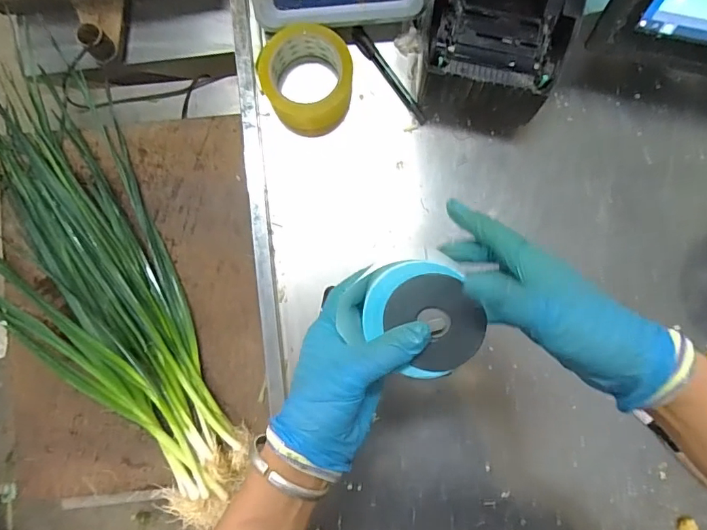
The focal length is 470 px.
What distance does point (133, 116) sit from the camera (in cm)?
84.7

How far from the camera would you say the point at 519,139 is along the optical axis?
56.9 cm

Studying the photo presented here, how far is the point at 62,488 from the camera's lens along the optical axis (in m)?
0.75

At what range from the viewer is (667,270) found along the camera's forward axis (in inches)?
22.06

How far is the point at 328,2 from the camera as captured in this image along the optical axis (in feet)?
1.72

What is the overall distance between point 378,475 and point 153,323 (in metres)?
0.41

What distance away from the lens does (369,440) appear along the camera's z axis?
541 millimetres

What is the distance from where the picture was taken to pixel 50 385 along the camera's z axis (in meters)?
0.75

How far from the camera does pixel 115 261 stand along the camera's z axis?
0.74m

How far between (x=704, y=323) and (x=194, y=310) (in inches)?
27.51

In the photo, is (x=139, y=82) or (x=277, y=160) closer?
(x=277, y=160)

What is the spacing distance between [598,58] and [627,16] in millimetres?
85

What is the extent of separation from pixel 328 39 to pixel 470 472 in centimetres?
51.8

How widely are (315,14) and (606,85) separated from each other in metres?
0.36

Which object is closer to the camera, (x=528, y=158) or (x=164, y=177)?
(x=528, y=158)

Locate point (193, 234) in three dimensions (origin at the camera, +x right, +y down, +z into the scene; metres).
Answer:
(-0.261, -0.050, 0.769)

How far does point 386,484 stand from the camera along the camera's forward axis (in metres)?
0.54

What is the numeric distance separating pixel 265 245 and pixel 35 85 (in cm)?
54.0

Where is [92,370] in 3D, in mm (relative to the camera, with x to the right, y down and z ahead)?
(-405, 164, 731)

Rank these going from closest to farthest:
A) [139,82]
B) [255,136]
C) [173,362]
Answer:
[255,136] < [173,362] < [139,82]

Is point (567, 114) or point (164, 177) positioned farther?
point (164, 177)

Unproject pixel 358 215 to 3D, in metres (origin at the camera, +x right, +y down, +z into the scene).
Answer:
(0.006, -0.060, 0.570)

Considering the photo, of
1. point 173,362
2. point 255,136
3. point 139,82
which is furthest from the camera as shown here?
point 139,82
